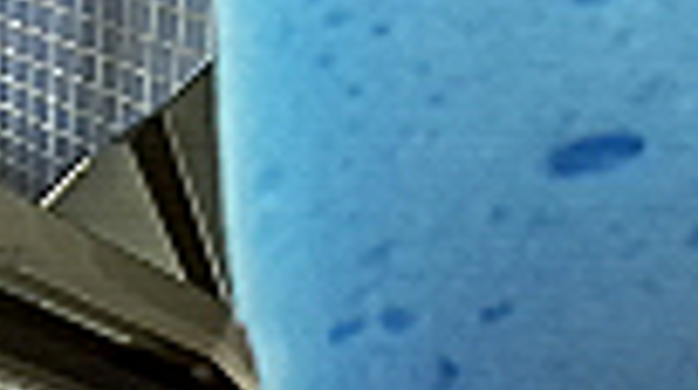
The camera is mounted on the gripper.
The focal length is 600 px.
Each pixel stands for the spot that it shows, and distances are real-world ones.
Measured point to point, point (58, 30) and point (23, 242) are 79.4 cm apart.
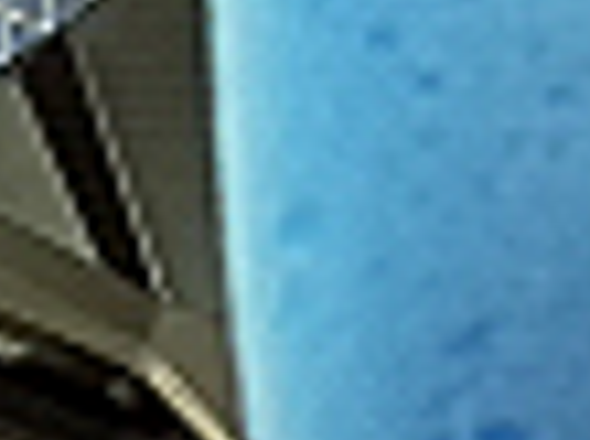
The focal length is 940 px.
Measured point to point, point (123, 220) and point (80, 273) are 23.5 cm apart.
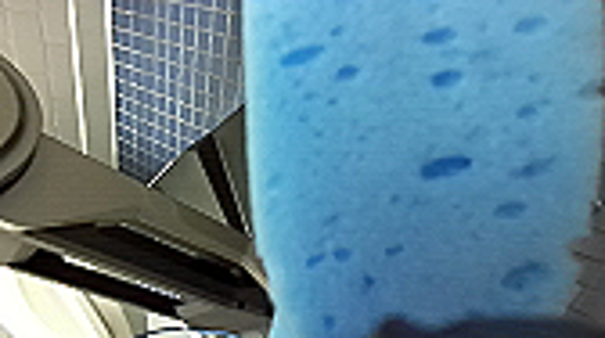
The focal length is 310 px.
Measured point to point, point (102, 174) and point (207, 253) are 11.7 cm apart.
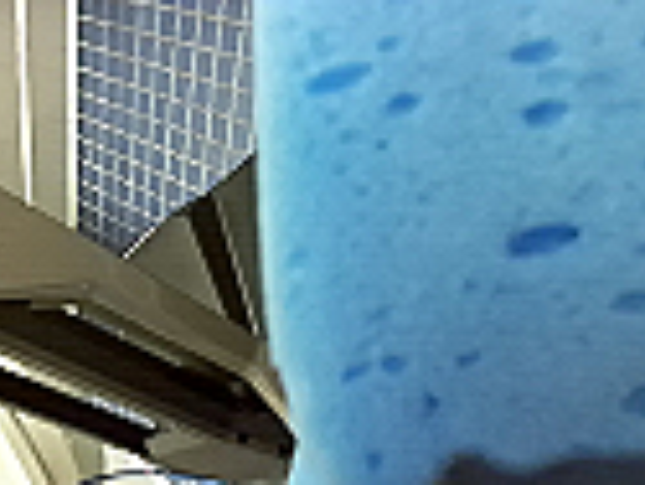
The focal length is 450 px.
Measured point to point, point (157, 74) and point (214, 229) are 50.4 cm apart.
